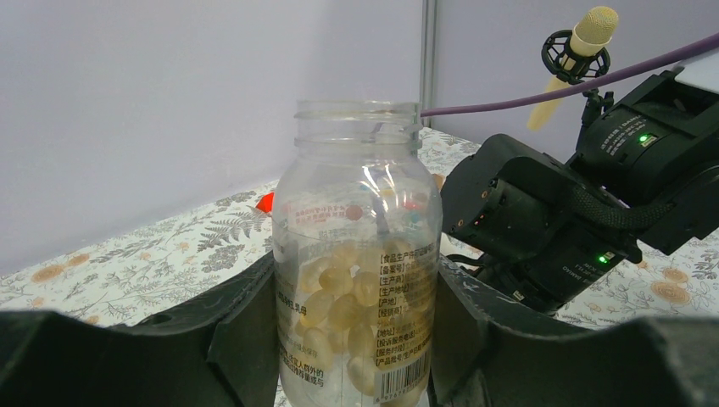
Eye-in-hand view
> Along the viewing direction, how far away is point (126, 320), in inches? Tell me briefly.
In camera coordinates, point (126, 320) has a depth of 18.1 inches.
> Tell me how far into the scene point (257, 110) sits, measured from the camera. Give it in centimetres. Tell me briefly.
The distance from the camera to point (257, 110) is 71.8 centimetres.
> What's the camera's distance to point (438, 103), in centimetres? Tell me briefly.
The depth of point (438, 103) is 98.5 centimetres.
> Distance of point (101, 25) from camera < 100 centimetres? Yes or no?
yes
